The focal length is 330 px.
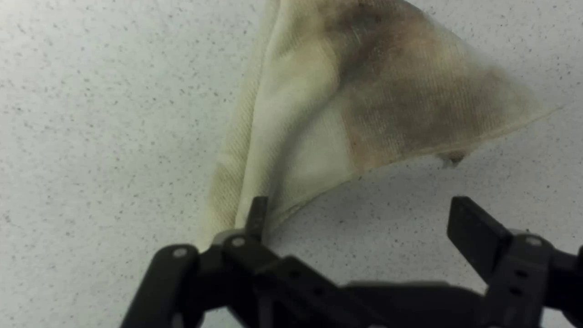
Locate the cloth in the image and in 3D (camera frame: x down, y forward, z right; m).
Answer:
(350,104), at (-0.036, 0.200, 0.034)

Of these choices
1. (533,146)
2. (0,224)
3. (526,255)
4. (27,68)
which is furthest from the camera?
(533,146)

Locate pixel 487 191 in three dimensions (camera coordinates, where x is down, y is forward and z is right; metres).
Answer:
(0.022, 0.269, 0.156)

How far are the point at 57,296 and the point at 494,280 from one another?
0.26 metres

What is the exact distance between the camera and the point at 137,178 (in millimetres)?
213

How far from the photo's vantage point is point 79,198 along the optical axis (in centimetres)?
21.0

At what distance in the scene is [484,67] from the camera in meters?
0.20

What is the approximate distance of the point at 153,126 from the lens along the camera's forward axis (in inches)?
8.05

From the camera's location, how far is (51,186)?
0.669 feet

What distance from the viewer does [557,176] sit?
278 millimetres

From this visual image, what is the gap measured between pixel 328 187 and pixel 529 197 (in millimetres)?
185

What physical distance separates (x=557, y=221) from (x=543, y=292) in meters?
0.27

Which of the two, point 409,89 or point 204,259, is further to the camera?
point 409,89

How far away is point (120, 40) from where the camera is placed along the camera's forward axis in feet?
0.61

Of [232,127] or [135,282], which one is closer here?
[232,127]

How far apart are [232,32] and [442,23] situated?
13.4 centimetres

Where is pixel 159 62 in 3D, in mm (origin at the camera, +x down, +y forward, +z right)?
(-59, 194, -77)

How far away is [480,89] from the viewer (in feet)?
0.65
